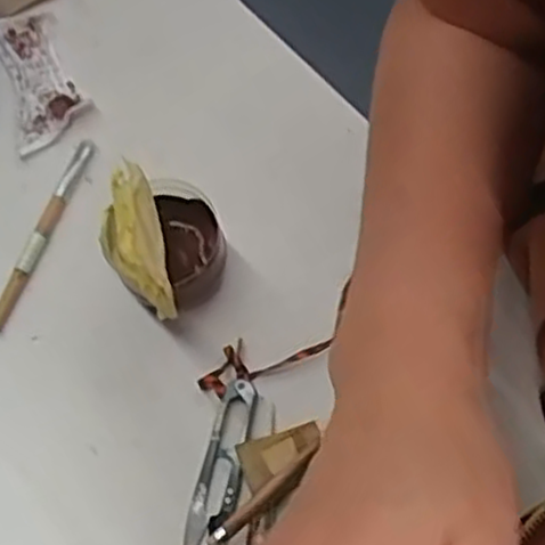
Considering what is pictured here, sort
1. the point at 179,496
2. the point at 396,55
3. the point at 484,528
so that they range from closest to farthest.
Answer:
the point at 484,528, the point at 396,55, the point at 179,496

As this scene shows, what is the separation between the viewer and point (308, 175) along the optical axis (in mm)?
539

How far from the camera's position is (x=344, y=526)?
8.23 inches

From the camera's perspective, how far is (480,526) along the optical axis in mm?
213

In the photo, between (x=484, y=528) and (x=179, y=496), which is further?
(x=179, y=496)

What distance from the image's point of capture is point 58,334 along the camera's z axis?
507 millimetres

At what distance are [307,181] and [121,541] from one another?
0.774 ft

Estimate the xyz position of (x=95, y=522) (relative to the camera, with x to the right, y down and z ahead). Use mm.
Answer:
(-95, 134, 460)

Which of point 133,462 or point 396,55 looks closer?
point 396,55

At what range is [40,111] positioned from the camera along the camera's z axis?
56.2 cm

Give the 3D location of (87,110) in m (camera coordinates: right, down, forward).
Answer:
(-0.116, -0.101, 0.561)

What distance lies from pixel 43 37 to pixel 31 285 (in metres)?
0.174

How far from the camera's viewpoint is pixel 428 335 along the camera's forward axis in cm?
25.7

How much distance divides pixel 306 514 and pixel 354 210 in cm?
31.9

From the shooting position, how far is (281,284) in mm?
499

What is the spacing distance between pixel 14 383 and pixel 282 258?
16.8 centimetres

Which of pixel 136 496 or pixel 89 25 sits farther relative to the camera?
pixel 89 25

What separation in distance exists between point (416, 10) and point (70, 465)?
0.956 feet

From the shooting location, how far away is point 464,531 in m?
0.211

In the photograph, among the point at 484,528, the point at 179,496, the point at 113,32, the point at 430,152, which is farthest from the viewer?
the point at 113,32

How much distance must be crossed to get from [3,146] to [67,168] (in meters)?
0.046

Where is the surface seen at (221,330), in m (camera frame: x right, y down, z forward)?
(-0.029, 0.033, 0.492)

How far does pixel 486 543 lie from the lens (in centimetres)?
21.2
